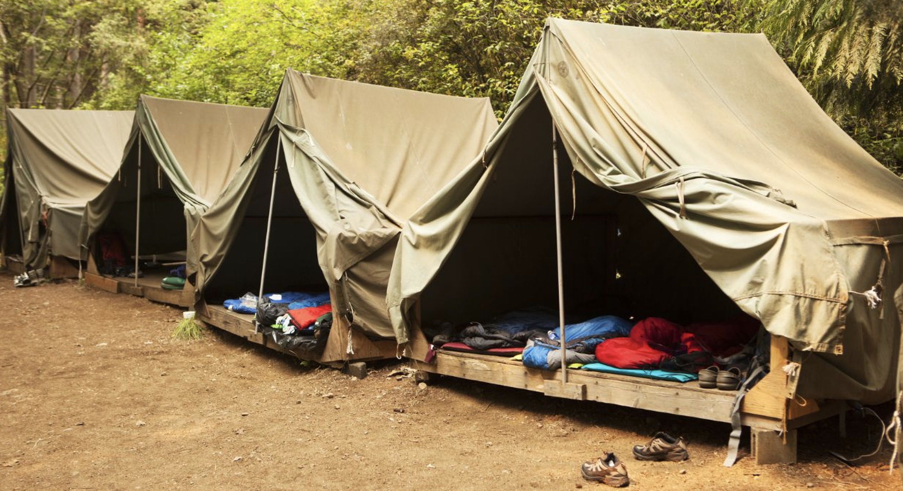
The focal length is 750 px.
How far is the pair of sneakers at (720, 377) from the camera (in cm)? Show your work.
Opposite edges: (697, 375), (742, 378)
Physical size across the line of sight ≈ 25.4 cm
Apparent size = sqrt((742 - 697)^2 + (378 - 375)^2) = 45 px
Depth = focal length * physical size / apparent size = 750 * 25.4 / 45 = 423.3 cm
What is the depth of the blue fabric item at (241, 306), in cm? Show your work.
Opposite edges: (223, 305), (256, 305)
Physical size across the line of sight ≈ 34.3 cm
Apparent size = 256 - 223 = 33 px
Depth = focal length * physical size / apparent size = 750 * 34.3 / 33 = 779.5 cm
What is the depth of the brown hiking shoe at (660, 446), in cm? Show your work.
Opposite edges: (632, 449), (687, 450)
Physical size across the line of sight ≈ 30.5 cm
Apparent size = sqrt((687 - 632)^2 + (450 - 449)^2) = 55 px
Depth = focal length * physical size / apparent size = 750 * 30.5 / 55 = 415.9 cm
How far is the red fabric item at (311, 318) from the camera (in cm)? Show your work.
Opposite edges: (288, 314), (331, 307)
Physical size across the line of sight ≈ 38.0 cm
Apparent size = sqrt((331 - 288)^2 + (314 - 307)^2) = 44 px
Depth = focal length * physical size / apparent size = 750 * 38.0 / 44 = 647.7 cm
